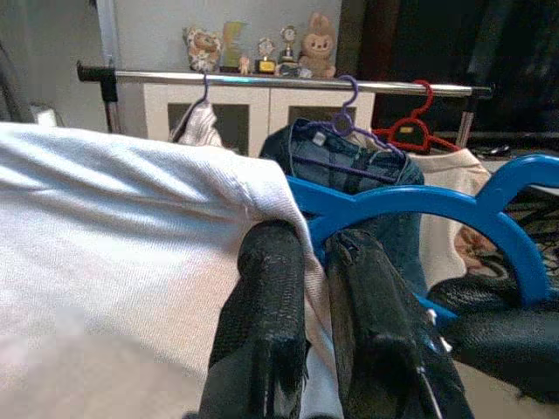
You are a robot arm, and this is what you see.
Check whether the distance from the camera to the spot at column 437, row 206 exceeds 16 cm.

No

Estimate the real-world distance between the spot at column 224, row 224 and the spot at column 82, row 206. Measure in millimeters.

About 45 mm, straight-line.

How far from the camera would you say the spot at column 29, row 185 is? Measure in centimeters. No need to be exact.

It's about 11 cm away.

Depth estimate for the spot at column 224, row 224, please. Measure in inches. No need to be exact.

Roughly 4 in.

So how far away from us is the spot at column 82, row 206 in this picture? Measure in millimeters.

Depth: 106 mm.

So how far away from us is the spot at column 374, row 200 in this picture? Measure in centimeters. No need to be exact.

10 cm from the camera.

